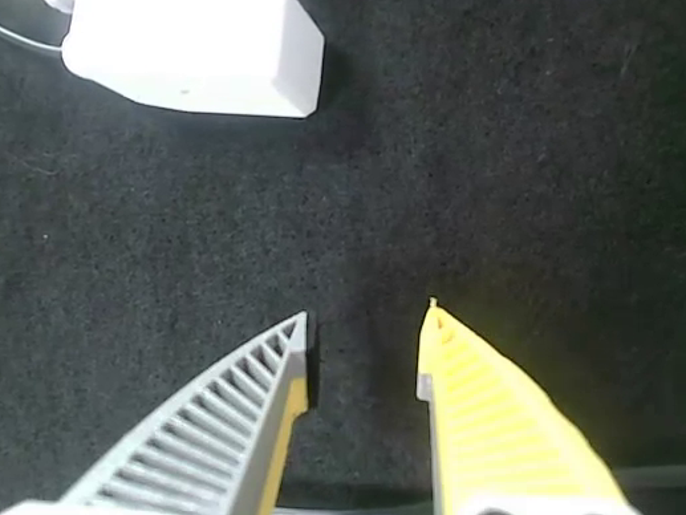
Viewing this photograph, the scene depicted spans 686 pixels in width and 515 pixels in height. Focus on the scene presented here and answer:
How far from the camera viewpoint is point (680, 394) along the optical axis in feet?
0.491

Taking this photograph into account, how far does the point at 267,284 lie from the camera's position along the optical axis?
7.33 inches

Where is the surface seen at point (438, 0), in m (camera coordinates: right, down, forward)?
(0.028, -0.075, 0.174)

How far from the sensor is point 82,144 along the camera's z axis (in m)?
0.210

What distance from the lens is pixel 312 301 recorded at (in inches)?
7.14

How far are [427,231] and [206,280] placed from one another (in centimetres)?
7.3

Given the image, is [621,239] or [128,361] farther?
[128,361]

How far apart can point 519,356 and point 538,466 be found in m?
0.085

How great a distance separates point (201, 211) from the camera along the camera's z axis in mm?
195

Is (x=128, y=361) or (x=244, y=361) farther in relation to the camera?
(x=128, y=361)

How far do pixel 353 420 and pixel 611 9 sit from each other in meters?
0.134

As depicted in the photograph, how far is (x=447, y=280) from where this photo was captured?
16.9 cm

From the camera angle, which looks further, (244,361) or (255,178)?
(255,178)

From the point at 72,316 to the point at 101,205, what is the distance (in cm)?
3.9

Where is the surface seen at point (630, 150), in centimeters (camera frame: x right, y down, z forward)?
(7.6, -2.8, 15.6)

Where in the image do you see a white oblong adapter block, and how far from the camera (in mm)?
(199,43), 154 mm

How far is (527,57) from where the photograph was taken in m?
0.166

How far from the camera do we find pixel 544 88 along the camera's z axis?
16.4cm
